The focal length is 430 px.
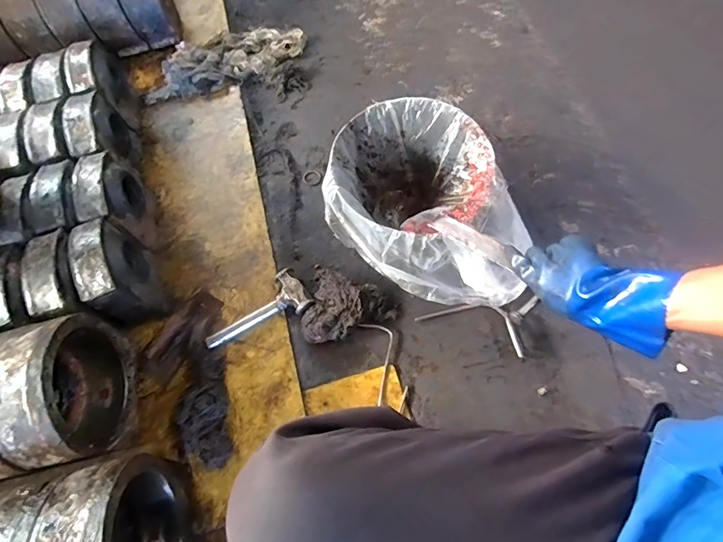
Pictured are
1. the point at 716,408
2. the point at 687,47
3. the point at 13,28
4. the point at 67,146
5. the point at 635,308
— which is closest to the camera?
the point at 635,308

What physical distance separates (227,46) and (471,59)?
2.071ft

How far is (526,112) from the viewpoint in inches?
40.19

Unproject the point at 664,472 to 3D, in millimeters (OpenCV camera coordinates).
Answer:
(223, 149, 319)

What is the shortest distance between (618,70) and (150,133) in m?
1.286

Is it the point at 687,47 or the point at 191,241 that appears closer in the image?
the point at 191,241

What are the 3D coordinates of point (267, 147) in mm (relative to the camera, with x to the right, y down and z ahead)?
(-222, -292, 1023)

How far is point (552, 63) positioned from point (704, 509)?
103.2cm

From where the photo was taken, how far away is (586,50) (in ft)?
4.162

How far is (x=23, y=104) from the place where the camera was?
0.909 m

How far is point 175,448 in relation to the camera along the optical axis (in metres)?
0.767

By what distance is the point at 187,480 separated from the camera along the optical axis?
731 millimetres

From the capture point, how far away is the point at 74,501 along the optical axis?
1.803ft

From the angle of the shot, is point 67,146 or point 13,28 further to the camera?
point 13,28

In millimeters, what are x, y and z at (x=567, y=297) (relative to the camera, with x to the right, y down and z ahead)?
(257, 33, 541)

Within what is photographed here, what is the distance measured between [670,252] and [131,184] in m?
1.064

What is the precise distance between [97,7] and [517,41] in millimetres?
1016

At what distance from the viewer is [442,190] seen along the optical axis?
0.857 meters

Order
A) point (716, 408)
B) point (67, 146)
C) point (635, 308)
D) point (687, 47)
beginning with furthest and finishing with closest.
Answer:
point (687, 47) > point (67, 146) > point (716, 408) > point (635, 308)

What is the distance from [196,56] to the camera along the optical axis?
108.6 cm

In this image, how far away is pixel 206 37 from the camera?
1.205 meters

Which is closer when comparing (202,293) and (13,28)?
(202,293)

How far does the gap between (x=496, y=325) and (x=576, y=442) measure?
0.431 meters
